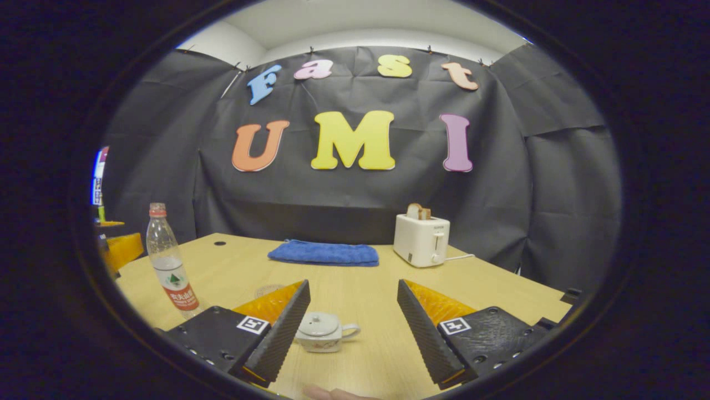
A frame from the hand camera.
What's the range from the camera to the white toaster @ (421, 239) (centimeters)? Return JSON.
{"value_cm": 49}

Pick the farther one: the spot at pixel (486, 268) or the small white teapot @ (323, 331). Return JSON.
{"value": "spot at pixel (486, 268)"}

What is the Euclidean distance between the white toaster @ (421, 239) and the folded blue towel @ (324, 253) (centimeters)? Return JSON.
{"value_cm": 31}

